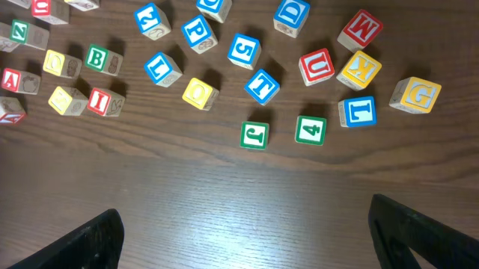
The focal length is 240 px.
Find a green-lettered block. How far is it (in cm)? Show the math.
Pixel: (310, 135)
Opposite edges: (296, 128), (325, 132)
Size in pixels = √((325 − 296)² + (132 − 128)²) = 29 px
Physical size ≈ 3.1 cm
Depth = focal length × physical size / size in pixels = 240 × 3.1 / 29 = 25.7 cm
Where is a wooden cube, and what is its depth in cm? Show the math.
Pixel: (69, 101)
Opposite edges: (60, 114), (76, 89)
Size in pixels = √((76 − 60)² + (114 − 89)²) = 30 px
Physical size ≈ 4.1 cm
Depth = focal length × physical size / size in pixels = 240 × 4.1 / 30 = 32.8 cm
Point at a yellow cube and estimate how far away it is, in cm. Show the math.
Pixel: (358, 73)
Opposite edges: (348, 63), (371, 80)
Size in pixels = √((371 − 348)² + (80 − 63)²) = 29 px
Physical size ≈ 3.1 cm
Depth = focal length × physical size / size in pixels = 240 × 3.1 / 29 = 25.7 cm
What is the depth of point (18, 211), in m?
0.39
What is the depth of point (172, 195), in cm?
33.7
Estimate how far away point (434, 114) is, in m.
0.27
